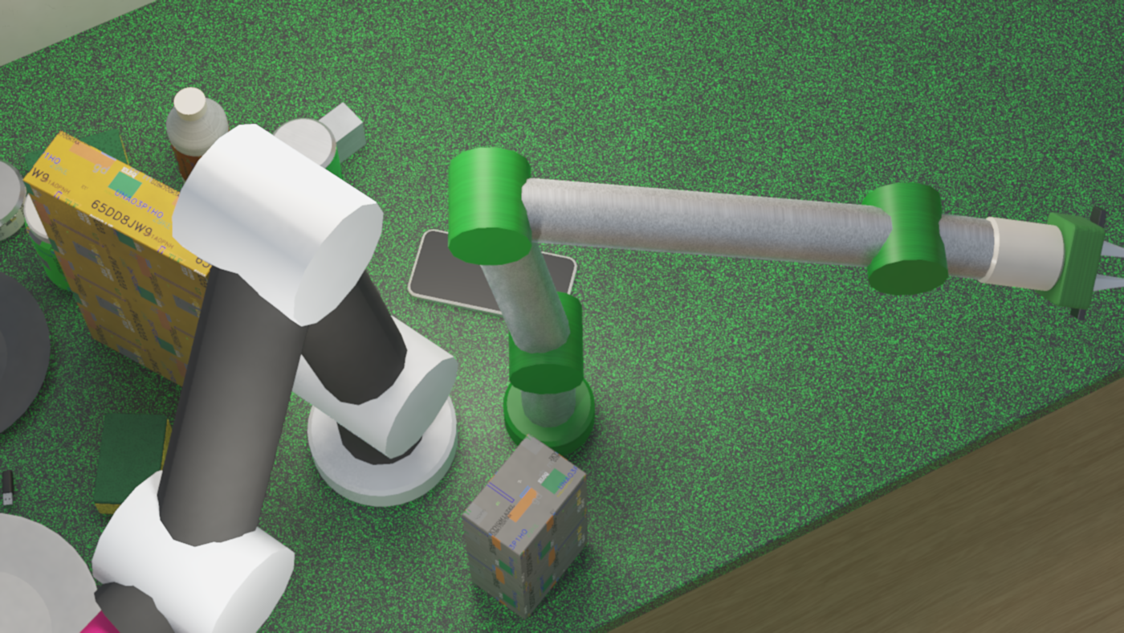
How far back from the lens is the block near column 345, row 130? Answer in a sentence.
The camera sees the block near column 345, row 130 at a depth of 2.41 m.

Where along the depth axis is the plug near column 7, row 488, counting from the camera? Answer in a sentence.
Relative to the camera, the plug near column 7, row 488 sits at a depth of 2.28 m.

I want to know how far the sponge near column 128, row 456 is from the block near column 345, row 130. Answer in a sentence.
Going straight from the sponge near column 128, row 456 to the block near column 345, row 130 covers 0.40 m.

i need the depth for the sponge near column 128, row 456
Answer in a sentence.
The range from the camera to the sponge near column 128, row 456 is 2.27 m.

